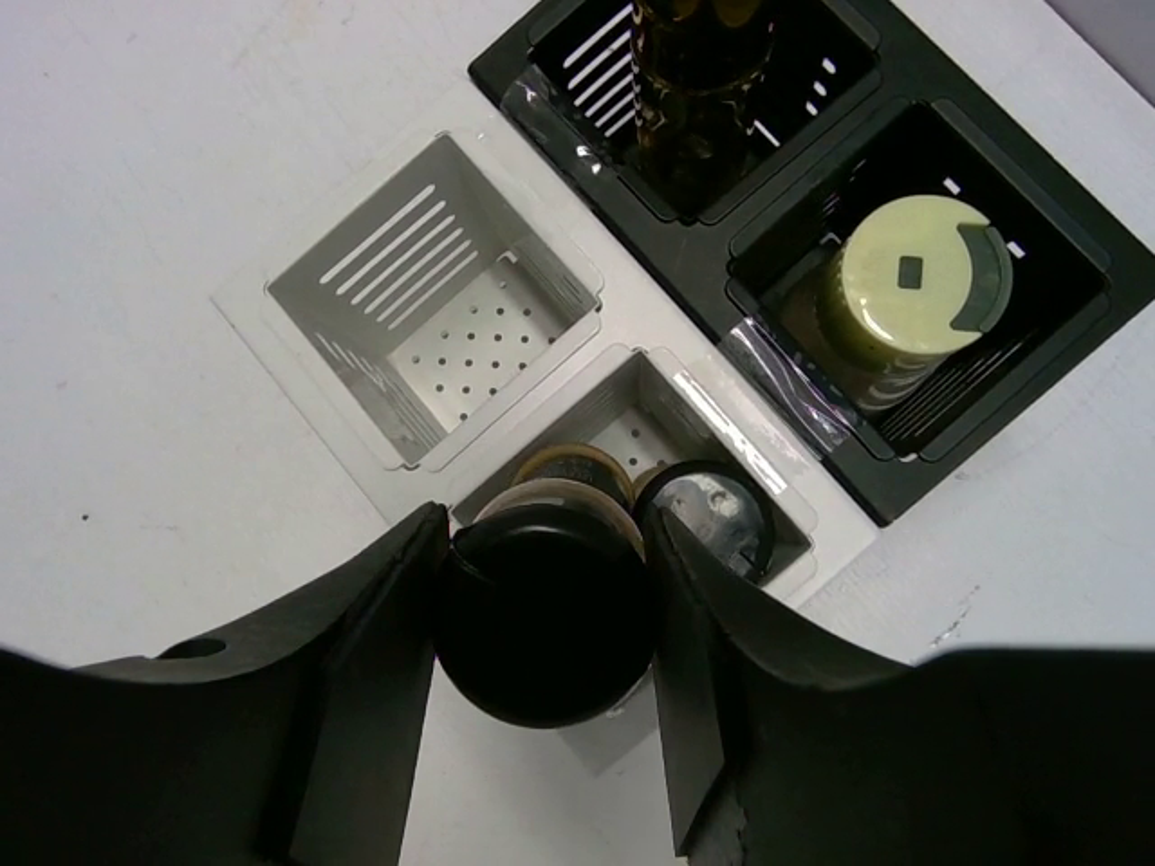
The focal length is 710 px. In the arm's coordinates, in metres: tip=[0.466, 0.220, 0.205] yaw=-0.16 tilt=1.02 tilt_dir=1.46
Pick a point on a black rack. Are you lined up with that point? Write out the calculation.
Black rack: pixel (868, 112)
Where the gripper would land if it went straight down: (548, 522)
Gap right in the picture ~ 0.087 m
Gap up in the picture ~ 0.120 m
Picture right, in the arm's axes = (cos(yaw), sin(yaw)) = (cos(-0.16), sin(-0.16)) = (0.987, -0.159)
Picture up, in the arm's axes = (-sin(yaw), cos(yaw)) = (0.159, 0.987)
Move = gap right * picture right + gap up * picture up = 0.087 * (0.987, -0.159) + 0.120 * (0.159, 0.987) = (0.105, 0.105) m
New position = tip + move = (0.466, 0.220) + (0.105, 0.105) = (0.571, 0.325) m
Length of the move = sqrt(0.105**2 + 0.105**2) = 0.148 m
Lined up (within 0.02 m)? 0.148 >= 0.02, so no
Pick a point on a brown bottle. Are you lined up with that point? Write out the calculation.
Brown bottle: pixel (699, 49)
Where the gripper would land if it went straight down: (548, 522)
Gap right in the picture ~ 0.035 m
Gap up in the picture ~ 0.125 m
Picture right, in the arm's axes = (cos(yaw), sin(yaw)) = (cos(-0.16), sin(-0.16)) = (0.987, -0.159)
Picture up, in the arm's axes = (-sin(yaw), cos(yaw)) = (0.159, 0.987)
Move = gap right * picture right + gap up * picture up = 0.035 * (0.987, -0.159) + 0.125 * (0.159, 0.987) = (0.054, 0.118) m
New position = tip + move = (0.466, 0.220) + (0.054, 0.118) = (0.520, 0.338) m
Length of the move = sqrt(0.054**2 + 0.118**2) = 0.130 m
Lined up (within 0.02 m)? 0.130 >= 0.02, so no
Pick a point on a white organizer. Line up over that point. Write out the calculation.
White organizer: pixel (455, 320)
Where the gripper would land if it went straight down: (548, 522)
Gap right in the picture ~ -0.063 m
Gap up in the picture ~ 0.094 m
Picture right, in the arm's axes = (cos(yaw), sin(yaw)) = (cos(-0.16), sin(-0.16)) = (0.987, -0.159)
Picture up, in the arm's axes = (-sin(yaw), cos(yaw)) = (0.159, 0.987)
Move = gap right * picture right + gap up * picture up = -0.063 * (0.987, -0.159) + 0.094 * (0.159, 0.987) = (-0.047, 0.103) m
New position = tip + move = (0.466, 0.220) + (-0.047, 0.103) = (0.419, 0.323) m
Length of the move = sqrt((-0.047)**2 + 0.103**2) = 0.113 m
Lined up to begin with (within 0.02 m)? 0.113 >= 0.02, so no
